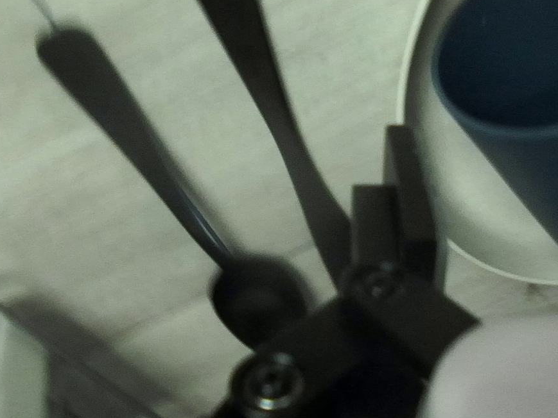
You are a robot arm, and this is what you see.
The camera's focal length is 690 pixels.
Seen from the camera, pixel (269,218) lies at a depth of 320 mm.
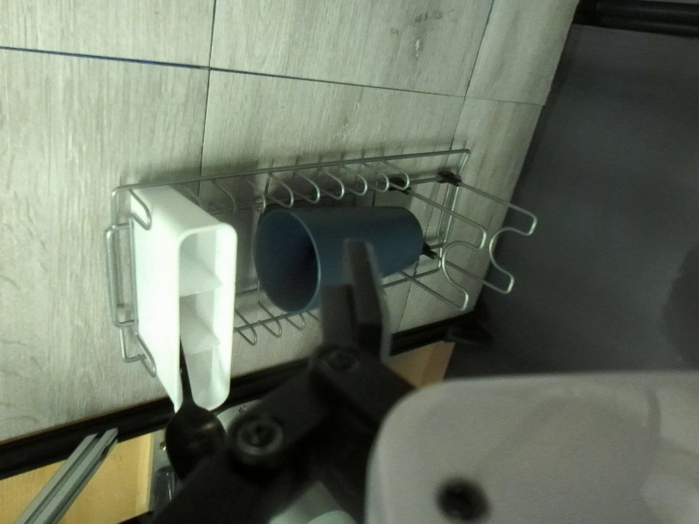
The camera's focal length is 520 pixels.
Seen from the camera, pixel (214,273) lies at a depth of 363 mm.
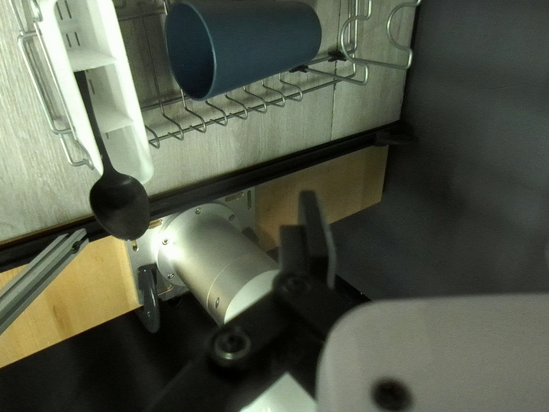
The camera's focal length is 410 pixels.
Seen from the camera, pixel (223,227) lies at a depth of 492 mm.
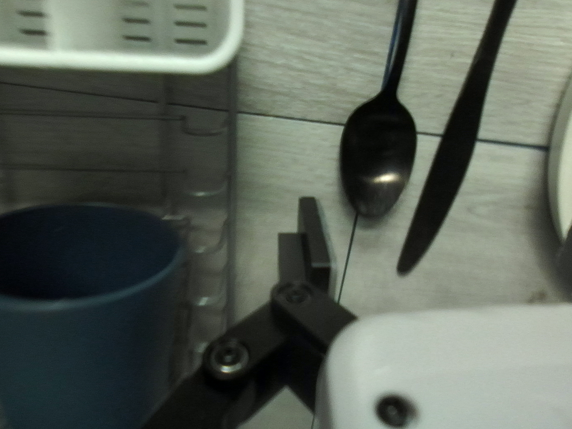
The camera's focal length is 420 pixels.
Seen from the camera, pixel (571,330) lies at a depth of 82 mm.
